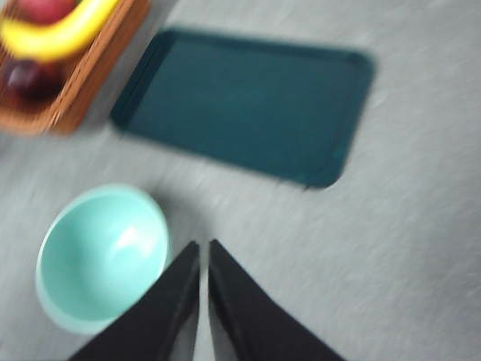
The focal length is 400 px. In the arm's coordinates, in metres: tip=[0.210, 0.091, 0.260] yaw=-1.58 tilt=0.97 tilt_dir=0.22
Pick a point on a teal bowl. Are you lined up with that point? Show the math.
Teal bowl: at (104, 251)
Spot straight below the gripper: (299, 351)
Offset right in the picture ≈ -0.178 m
Offset up in the picture ≈ 0.093 m
Picture right, in the arm's axes = (cos(yaw), sin(yaw)) = (cos(-1.58), sin(-1.58)) = (-0.009, -1.000)
Picture up, in the arm's axes = (-sin(yaw), cos(yaw)) = (1.000, -0.009)
Move = offset right × picture right + offset up × picture up = -0.178 × (-0.009, -1.000) + 0.093 × (1.000, -0.009) = (0.095, 0.177) m
New position = tip + move = (0.210, 0.091) + (0.095, 0.177) = (0.305, 0.268) m
Distance to move = √(0.095² + 0.177²) = 0.201 m
Lined up (within 0.02 m)? 0.201 ≥ 0.02, so no
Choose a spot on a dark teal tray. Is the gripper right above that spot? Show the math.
Dark teal tray: at (271, 108)
Spot straight below the gripper: (299, 351)
Offset right in the picture ≈ 0.002 m
Offset up in the picture ≈ 0.226 m
Picture right, in the arm's axes = (cos(yaw), sin(yaw)) = (cos(-1.58), sin(-1.58)) = (-0.009, -1.000)
Picture up, in the arm's axes = (-sin(yaw), cos(yaw)) = (1.000, -0.009)
Move = offset right × picture right + offset up × picture up = 0.002 × (-0.009, -1.000) + 0.226 × (1.000, -0.009) = (0.226, -0.004) m
New position = tip + move = (0.210, 0.091) + (0.226, -0.004) = (0.436, 0.087) m
Distance to move = √(0.226² + (-0.004)²) = 0.226 m
Lined up (within 0.02 m)? 0.226 ≥ 0.02, so no
